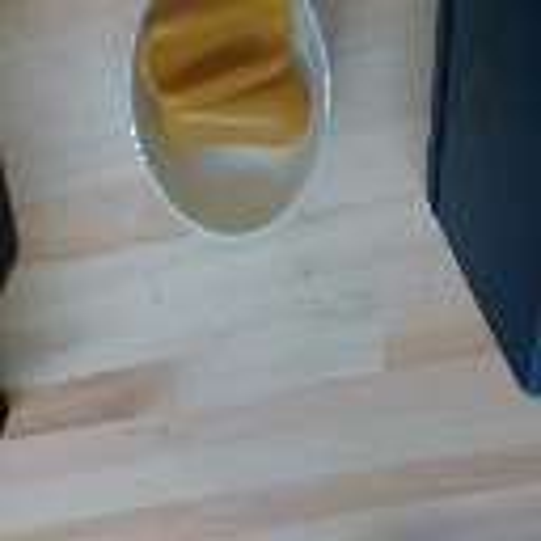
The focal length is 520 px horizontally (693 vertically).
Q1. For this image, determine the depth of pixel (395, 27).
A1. Approximately 30.6 centimetres

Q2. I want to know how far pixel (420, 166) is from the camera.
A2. Approximately 33.4 centimetres

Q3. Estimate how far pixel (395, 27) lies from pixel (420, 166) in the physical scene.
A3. Approximately 6.7 centimetres

